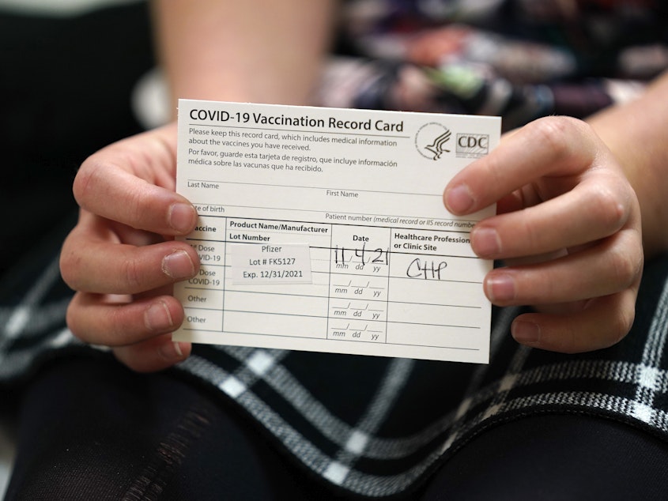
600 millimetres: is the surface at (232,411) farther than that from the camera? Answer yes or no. no
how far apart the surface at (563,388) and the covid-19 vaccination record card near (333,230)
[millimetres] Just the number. 89
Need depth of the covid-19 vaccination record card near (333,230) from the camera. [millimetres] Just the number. 298
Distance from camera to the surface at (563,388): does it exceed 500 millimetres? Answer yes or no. no
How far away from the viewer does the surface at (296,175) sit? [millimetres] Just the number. 297
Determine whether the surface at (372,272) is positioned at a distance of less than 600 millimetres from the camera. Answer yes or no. yes
